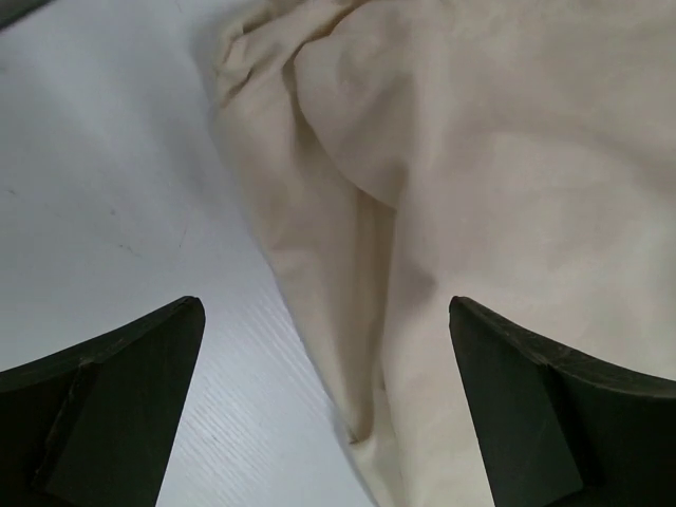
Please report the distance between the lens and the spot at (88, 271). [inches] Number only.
7.3
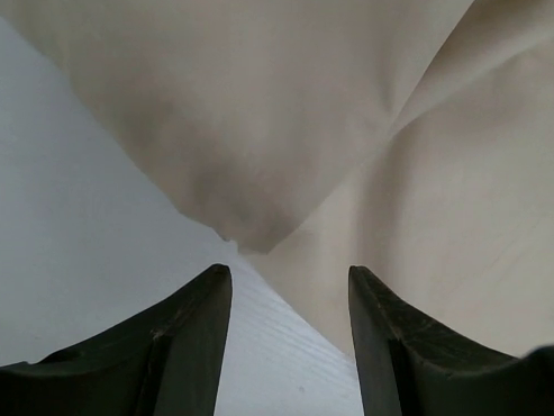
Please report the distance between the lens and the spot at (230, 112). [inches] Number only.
6.8
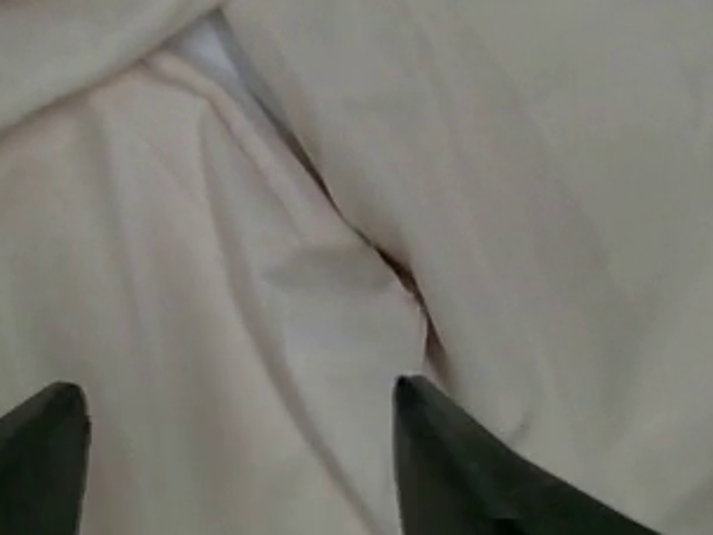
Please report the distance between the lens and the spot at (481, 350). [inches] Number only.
10.0
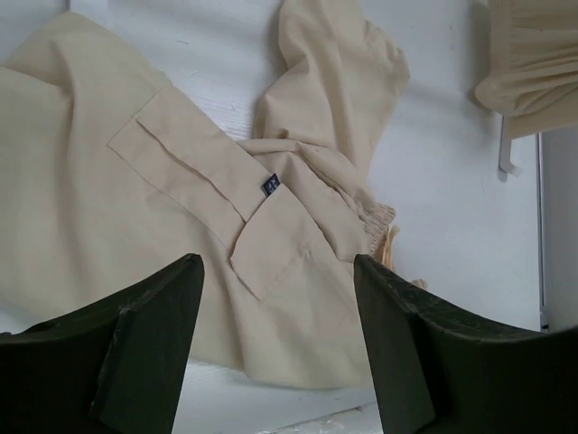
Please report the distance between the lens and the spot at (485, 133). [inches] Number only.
24.6
